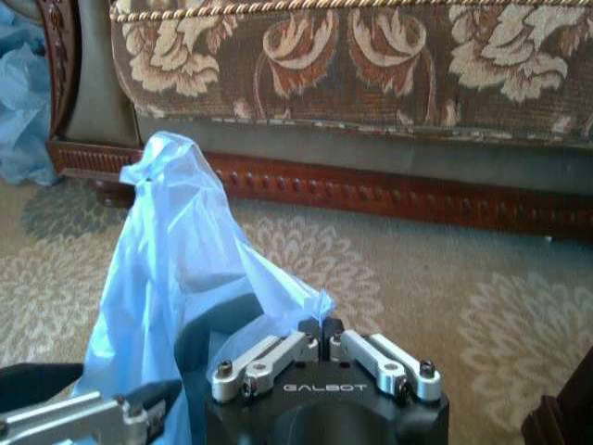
How long would a straight line from the point at (26, 192) to the point at (354, 124) be? Give it in m. Round it. Reply in plain English.
Somewhere around 1.02 m.
How far is the point at (536, 247) from me, looking through this camera? Give it in m. Round it. Reply in plain English.
Roughly 0.79 m from the viewpoint.
What distance is the point at (354, 124) from the camera at? Give it in m. Round it. Reply in plain English.
The camera is 0.58 m from the point at (354, 124).
What's the distance from my viewpoint to the point at (26, 192)? Give it in m. Round it. Reply in plain English.
Its depth is about 0.93 m.
